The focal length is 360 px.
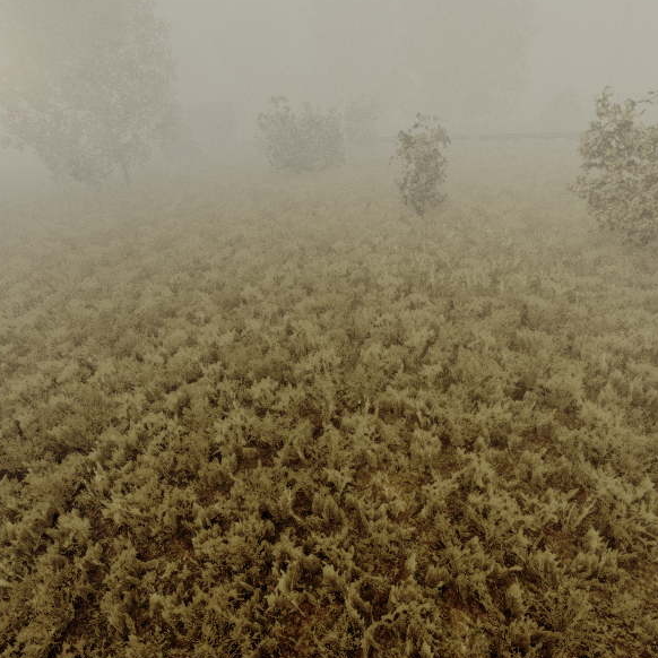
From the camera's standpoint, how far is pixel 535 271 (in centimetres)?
906

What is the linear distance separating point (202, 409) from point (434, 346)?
4.42 m

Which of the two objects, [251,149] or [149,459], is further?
[251,149]

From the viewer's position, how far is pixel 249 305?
9076 mm

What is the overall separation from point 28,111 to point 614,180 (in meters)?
29.4

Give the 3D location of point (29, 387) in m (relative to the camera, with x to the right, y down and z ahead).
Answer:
(-5.54, 1.07, 6.54)

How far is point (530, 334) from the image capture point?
6.83 metres

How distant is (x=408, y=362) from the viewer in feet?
22.8

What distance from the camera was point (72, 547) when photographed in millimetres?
4432

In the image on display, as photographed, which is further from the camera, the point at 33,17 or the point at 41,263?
the point at 33,17

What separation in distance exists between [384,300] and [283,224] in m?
7.35

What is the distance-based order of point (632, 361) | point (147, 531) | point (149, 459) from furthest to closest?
point (632, 361), point (149, 459), point (147, 531)

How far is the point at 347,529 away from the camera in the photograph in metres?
4.51

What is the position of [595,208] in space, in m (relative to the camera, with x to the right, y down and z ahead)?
(6.64, -3.03, 9.20)

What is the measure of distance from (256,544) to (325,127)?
1007 inches

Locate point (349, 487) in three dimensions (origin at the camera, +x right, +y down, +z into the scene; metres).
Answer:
(0.26, 2.04, 4.74)

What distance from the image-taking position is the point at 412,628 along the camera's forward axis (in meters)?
3.54

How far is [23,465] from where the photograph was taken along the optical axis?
548 centimetres

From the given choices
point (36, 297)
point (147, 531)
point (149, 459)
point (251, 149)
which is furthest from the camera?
point (251, 149)

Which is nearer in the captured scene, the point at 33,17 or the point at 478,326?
the point at 478,326

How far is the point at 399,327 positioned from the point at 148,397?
507 centimetres
